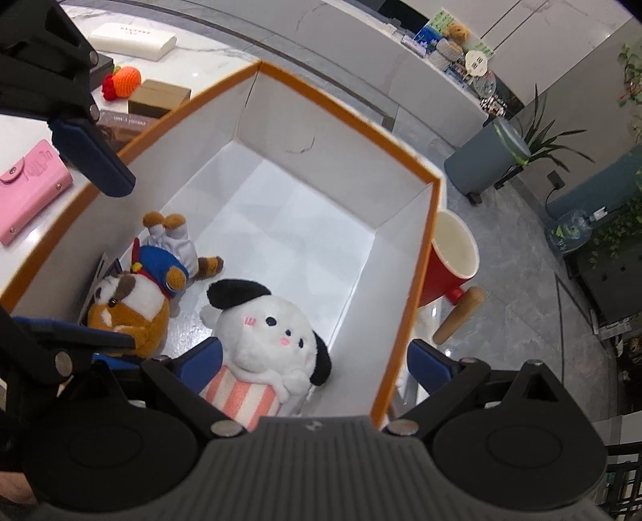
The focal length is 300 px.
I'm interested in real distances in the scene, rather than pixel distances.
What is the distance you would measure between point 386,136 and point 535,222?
2185mm

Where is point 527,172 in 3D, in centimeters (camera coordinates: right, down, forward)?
(147.8, -68.9, 165.5)

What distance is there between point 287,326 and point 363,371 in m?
0.063

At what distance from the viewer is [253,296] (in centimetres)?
21.5

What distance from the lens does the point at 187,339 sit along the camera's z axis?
232mm

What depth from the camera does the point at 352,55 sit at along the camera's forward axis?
1.244 m

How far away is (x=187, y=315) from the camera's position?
239 millimetres

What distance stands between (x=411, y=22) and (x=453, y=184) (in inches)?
38.56

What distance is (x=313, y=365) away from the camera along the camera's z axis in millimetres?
218

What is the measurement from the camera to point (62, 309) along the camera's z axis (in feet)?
0.525

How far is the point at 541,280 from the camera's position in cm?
148.2

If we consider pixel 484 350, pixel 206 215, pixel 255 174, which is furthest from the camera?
pixel 484 350

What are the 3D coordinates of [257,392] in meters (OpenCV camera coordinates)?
(-0.039, 0.081, 0.183)

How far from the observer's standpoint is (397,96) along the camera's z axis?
4.479 ft

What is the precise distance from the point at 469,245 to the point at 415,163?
0.112m

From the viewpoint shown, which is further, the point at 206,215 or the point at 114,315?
the point at 206,215

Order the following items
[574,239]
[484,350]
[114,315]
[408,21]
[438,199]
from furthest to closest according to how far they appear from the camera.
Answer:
[574,239] > [408,21] > [484,350] > [438,199] > [114,315]

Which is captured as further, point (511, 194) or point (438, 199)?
point (511, 194)

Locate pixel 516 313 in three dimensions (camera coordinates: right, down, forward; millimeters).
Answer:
(945, 208, 1191)

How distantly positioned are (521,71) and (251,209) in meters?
1.812

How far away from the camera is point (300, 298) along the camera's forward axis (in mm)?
290

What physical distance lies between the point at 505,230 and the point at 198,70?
5.366 ft
